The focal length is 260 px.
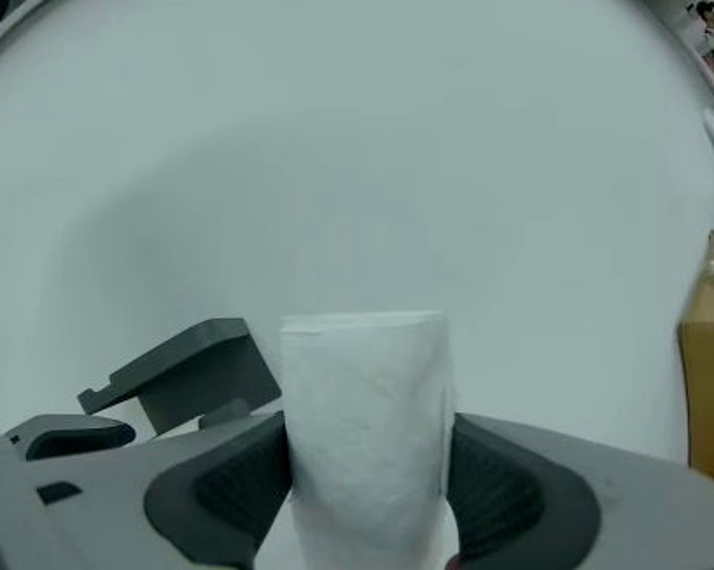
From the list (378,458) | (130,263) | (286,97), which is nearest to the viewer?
(378,458)

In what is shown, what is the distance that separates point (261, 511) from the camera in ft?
0.257

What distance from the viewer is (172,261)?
0.275m

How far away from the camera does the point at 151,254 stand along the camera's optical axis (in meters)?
0.273

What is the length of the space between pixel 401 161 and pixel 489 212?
137 millimetres

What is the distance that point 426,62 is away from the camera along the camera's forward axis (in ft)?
1.162

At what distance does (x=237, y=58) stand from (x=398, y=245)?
39.2 cm

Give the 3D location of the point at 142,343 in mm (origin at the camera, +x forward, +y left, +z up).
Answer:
(261, 254, -71)

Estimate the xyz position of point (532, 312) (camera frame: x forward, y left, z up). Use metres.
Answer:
(0.321, -0.241, -0.038)

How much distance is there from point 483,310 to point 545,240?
0.155 metres

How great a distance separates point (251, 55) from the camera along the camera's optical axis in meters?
0.321

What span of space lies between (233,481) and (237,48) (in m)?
0.538

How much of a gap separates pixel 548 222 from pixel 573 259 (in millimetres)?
72

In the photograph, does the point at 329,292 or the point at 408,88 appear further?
the point at 408,88

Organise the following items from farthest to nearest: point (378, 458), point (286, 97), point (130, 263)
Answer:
point (286, 97)
point (130, 263)
point (378, 458)

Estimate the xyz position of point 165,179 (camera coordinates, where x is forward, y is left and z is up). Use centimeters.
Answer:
(28.4, 24.8, 13.5)

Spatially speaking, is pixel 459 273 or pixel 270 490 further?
pixel 459 273

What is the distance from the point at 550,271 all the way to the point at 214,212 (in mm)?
459

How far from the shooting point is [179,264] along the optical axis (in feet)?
0.905

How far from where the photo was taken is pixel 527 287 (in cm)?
32.4

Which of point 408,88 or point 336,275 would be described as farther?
point 408,88

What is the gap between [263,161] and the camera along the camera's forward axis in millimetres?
300

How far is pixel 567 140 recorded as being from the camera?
14.73 inches
